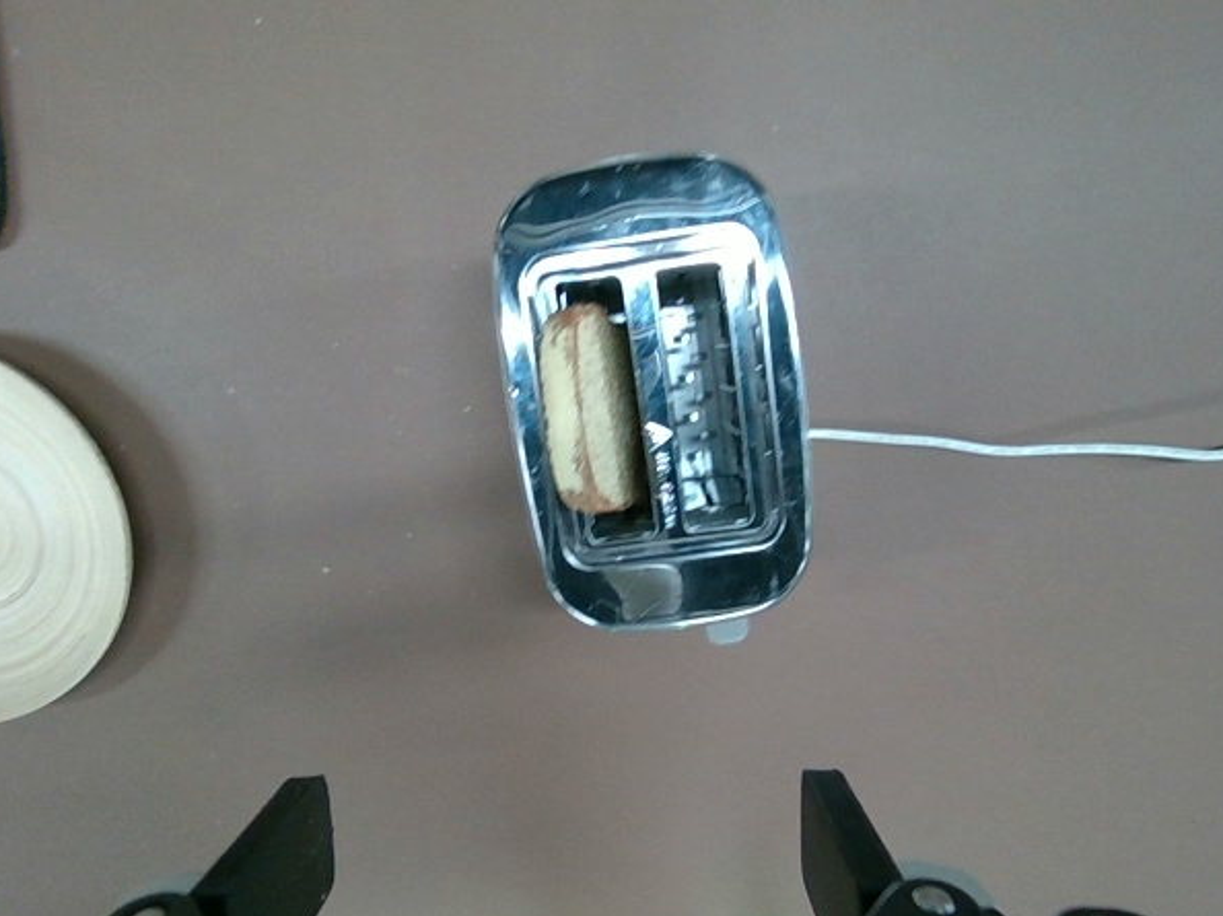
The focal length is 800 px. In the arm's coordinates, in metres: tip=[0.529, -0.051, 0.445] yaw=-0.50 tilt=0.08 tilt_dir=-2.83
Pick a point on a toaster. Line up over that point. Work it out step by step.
Toaster: pixel (645, 585)
Going straight down, the gripper lands at: (624, 516)
Gap right in the image ≈ 0.012 m
Gap up in the image ≈ -0.037 m
Image right, in the arm's axes = (cos(yaw), sin(yaw)) = (cos(-0.50), sin(-0.50)) = (0.878, -0.479)
Image up, in the arm's axes = (-sin(yaw), cos(yaw)) = (0.479, 0.878)
Move = gap right · image right + gap up · image up = 0.012 · (0.878, -0.479) + (-0.037) · (0.479, 0.878) = (-0.007, -0.038) m
Goal = tip + move = (0.529, -0.051) + (-0.007, -0.038) = (0.522, -0.089) m
Length of the move = √((-0.007)² + (-0.038)²) = 0.039 m
Lined up before moving (within 0.02 m)? 0.039 ≥ 0.02, so no
